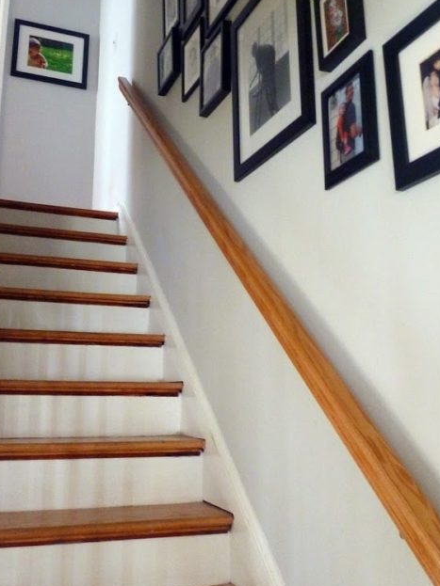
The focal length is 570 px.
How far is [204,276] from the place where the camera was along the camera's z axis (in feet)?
6.75

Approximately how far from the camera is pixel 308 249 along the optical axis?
1408 millimetres

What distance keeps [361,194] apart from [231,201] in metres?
0.72

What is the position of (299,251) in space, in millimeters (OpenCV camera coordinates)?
(198, -105, 1450)

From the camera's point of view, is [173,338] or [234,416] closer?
[234,416]

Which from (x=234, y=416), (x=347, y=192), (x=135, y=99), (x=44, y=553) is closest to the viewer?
(x=347, y=192)

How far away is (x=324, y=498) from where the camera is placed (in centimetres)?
129

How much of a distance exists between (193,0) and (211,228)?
45.3 inches

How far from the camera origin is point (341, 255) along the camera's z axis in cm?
128

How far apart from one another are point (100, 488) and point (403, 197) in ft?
4.14

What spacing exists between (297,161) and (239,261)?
30cm

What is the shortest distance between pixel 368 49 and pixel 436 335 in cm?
61

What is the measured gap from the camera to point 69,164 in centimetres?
448

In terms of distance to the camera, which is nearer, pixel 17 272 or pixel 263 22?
pixel 263 22

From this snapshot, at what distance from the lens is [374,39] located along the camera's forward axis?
3.87 ft

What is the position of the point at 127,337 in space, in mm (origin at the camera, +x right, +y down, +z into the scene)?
(-375, 179, 2299)

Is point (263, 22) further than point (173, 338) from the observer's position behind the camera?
No

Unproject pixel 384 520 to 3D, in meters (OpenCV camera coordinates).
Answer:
(0.31, 0.43, 1.11)

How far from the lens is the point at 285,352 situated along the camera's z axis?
1404 mm

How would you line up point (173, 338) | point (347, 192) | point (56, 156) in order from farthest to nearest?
point (56, 156) → point (173, 338) → point (347, 192)

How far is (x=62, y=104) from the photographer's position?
4523 millimetres

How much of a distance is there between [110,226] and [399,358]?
2490mm

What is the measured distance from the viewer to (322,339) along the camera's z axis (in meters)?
1.32
